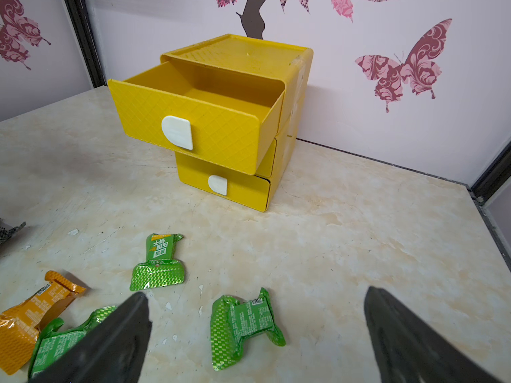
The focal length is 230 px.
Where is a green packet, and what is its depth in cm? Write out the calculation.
Location: (238, 320)
Endpoints: (210, 336), (273, 314)
Size in pixels = sqrt((273 - 210)**2 + (336 - 314)**2) = 67 px
Physical size ~ 7.6 cm
Depth = focal length * physical size / size in pixels = 230 * 7.6 / 67 = 26.1 cm
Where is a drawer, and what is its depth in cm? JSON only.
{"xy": [202, 110], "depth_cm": 23.1}
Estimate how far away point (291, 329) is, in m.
0.282
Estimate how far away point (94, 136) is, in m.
0.551
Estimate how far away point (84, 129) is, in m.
0.570
